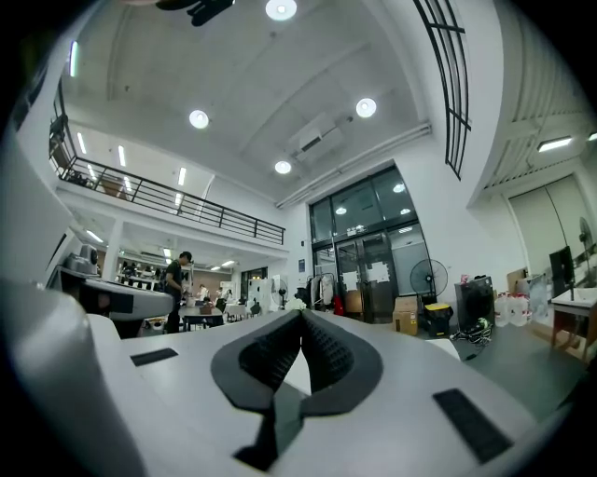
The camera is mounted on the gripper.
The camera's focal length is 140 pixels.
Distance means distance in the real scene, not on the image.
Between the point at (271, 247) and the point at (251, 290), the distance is 3.46 m.
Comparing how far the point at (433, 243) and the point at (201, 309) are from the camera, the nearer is the point at (201, 309).
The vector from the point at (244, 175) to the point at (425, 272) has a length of 6.91 m.
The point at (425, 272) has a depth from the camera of 2.78 m.
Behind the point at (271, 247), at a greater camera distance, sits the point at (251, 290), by 1.89 m.
